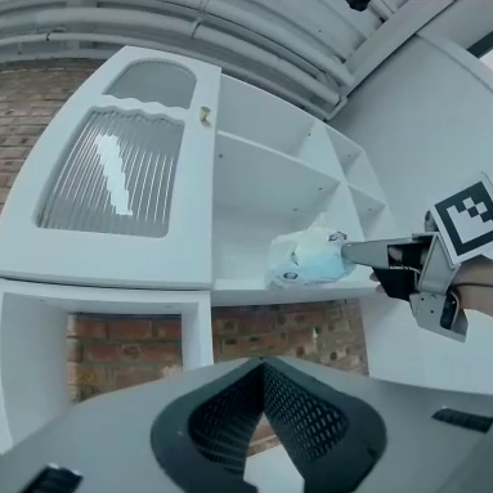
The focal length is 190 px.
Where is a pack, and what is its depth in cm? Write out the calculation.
Position in the image: (306, 258)
Opposite edges: (267, 267), (341, 245)
Size in pixels = sqrt((341 - 267)^2 + (267 - 245)^2) = 77 px
Physical size: about 11.0 cm
Distance = focal length * physical size / size in pixels = 190 * 11.0 / 77 = 27.1 cm
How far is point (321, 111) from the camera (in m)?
1.128
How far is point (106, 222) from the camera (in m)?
0.204
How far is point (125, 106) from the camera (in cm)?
24.9
